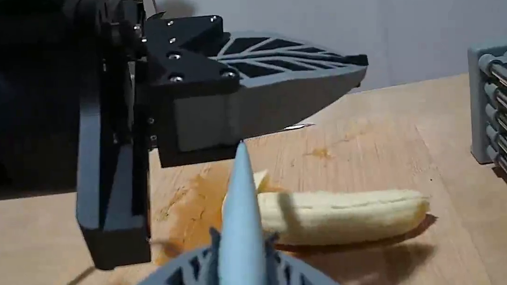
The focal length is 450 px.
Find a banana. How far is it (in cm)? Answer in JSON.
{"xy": [306, 218], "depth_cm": 25.3}
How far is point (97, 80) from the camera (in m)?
0.141
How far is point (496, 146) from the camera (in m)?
0.303
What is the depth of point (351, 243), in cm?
25.9
